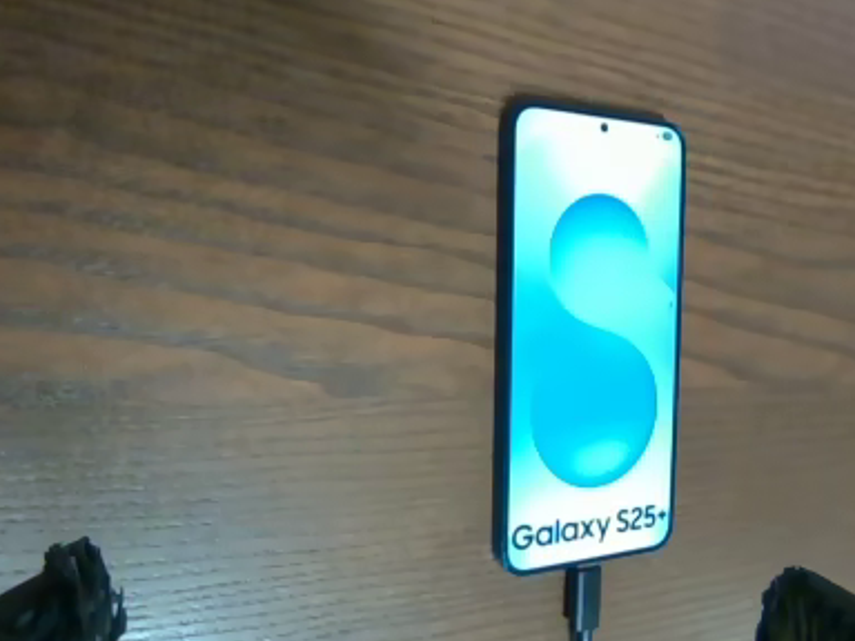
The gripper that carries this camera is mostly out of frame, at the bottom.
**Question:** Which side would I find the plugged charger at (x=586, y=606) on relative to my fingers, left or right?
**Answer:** right

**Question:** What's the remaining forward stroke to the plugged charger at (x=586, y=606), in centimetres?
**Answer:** 12.3 cm

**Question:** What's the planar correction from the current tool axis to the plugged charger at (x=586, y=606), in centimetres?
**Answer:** 5.5 cm to the right / 12.5 cm down

